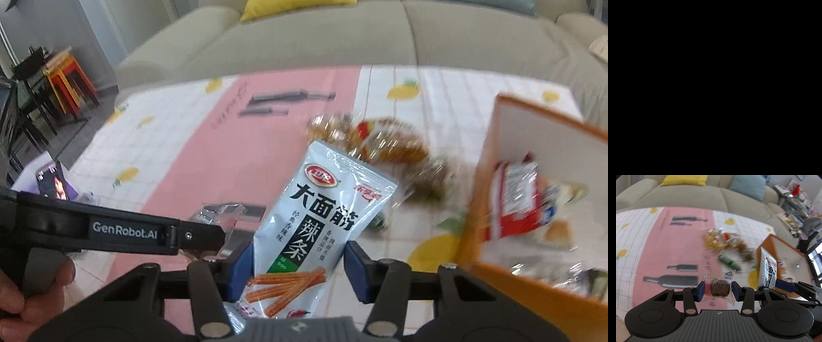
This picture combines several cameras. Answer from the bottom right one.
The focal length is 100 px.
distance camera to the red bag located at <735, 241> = 0.361 meters
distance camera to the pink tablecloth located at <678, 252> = 0.311 meters
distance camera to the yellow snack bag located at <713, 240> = 0.351 meters
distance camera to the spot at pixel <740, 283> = 0.323 meters
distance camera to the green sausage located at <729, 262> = 0.328 meters
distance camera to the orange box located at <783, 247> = 0.381 meters
